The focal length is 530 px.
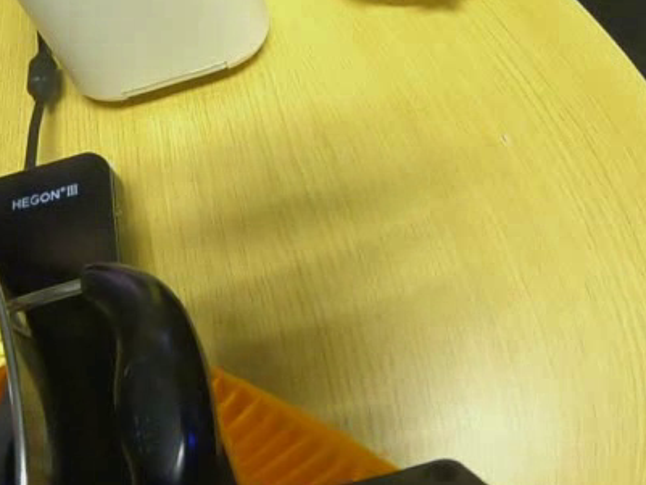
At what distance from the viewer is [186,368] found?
11.5 cm

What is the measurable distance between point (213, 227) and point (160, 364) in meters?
0.137

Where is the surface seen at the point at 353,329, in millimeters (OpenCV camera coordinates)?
(15, 42, 221)

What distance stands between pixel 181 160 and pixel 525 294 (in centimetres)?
18.9

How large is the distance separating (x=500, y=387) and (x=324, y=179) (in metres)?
0.139

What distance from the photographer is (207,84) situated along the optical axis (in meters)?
0.277

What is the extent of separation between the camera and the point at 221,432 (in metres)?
0.111

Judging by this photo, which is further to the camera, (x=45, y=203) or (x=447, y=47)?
(x=447, y=47)

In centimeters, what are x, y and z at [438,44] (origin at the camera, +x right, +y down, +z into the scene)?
(7.5, -11.9, 27.5)

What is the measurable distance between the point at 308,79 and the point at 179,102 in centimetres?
7.5

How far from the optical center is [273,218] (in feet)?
0.798

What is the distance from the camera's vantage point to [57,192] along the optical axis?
203 millimetres

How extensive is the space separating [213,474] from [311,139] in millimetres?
197

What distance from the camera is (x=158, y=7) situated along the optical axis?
213mm

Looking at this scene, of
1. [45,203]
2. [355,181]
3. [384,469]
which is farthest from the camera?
[355,181]

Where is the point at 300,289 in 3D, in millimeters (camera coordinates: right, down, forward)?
(-9, 23, 229)

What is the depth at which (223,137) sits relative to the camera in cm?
26.2

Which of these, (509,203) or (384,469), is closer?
(384,469)

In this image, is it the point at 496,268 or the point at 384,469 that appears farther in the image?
the point at 496,268

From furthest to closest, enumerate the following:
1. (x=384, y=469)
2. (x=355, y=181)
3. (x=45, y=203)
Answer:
(x=355, y=181) → (x=45, y=203) → (x=384, y=469)

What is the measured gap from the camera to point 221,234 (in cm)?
24.1

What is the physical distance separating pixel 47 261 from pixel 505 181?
0.697 ft

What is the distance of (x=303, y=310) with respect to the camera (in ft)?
0.740
